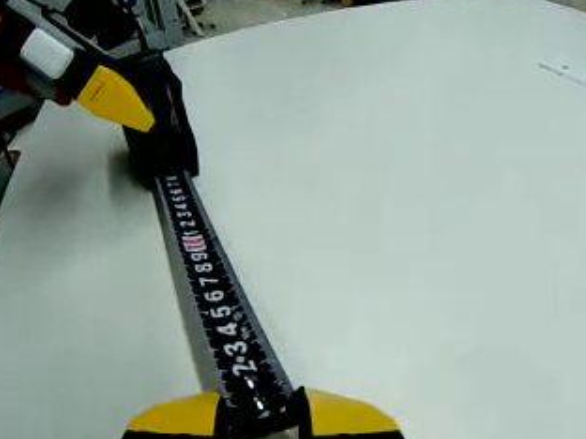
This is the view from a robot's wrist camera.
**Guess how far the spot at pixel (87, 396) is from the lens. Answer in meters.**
Roughly 0.139 meters.

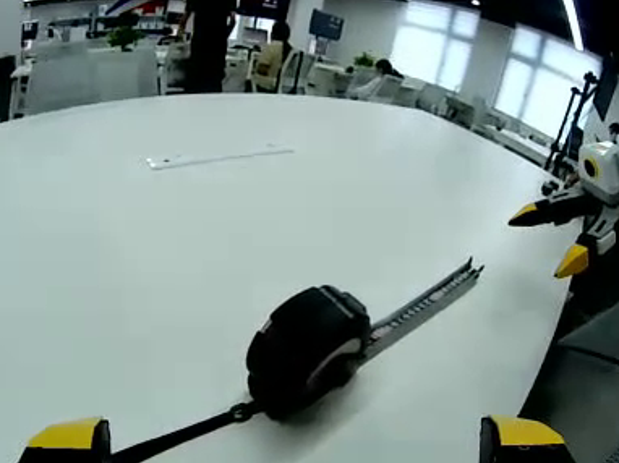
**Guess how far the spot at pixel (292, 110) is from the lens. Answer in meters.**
Roughly 1.005 meters.

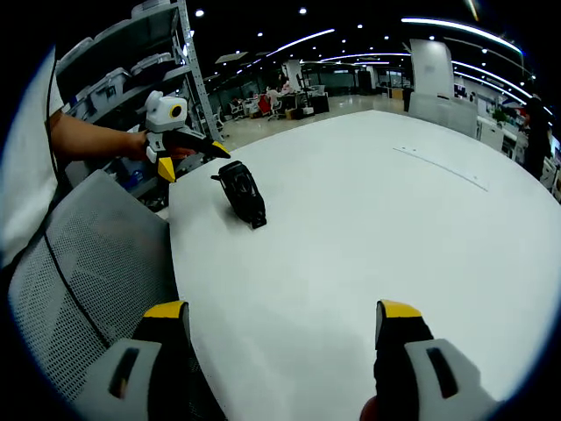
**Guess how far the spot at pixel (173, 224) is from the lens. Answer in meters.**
Roughly 0.337 meters.

